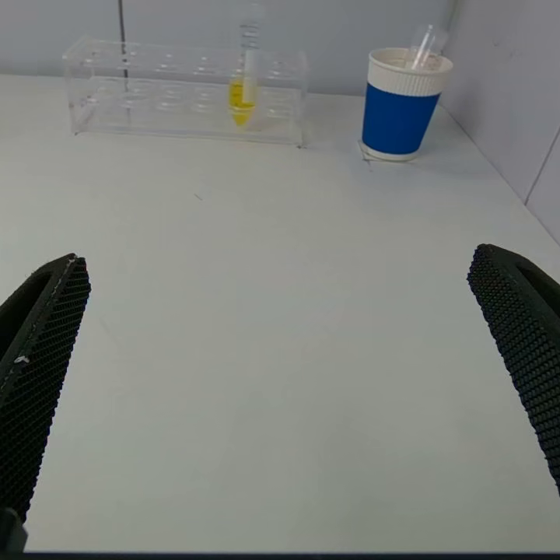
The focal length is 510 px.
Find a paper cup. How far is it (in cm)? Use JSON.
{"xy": [404, 90], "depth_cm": 45.5}
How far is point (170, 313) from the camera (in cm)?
31.6
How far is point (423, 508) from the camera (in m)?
0.227
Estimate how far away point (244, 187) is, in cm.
44.9
